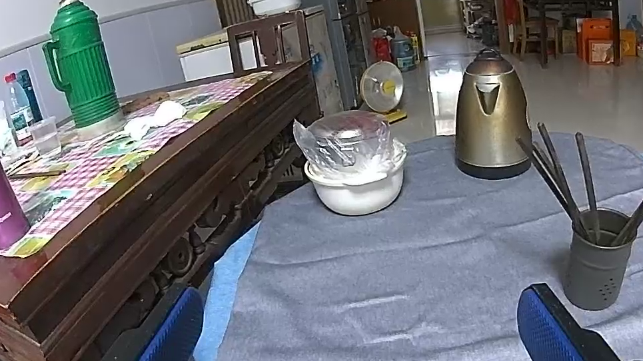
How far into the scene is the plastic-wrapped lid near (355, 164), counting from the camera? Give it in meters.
0.65m
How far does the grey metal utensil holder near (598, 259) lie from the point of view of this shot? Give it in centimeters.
38cm
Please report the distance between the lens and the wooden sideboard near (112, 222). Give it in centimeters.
43cm
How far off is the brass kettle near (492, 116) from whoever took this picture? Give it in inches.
27in
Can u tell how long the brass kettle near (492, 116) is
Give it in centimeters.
24cm
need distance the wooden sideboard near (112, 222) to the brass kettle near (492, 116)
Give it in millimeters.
612mm
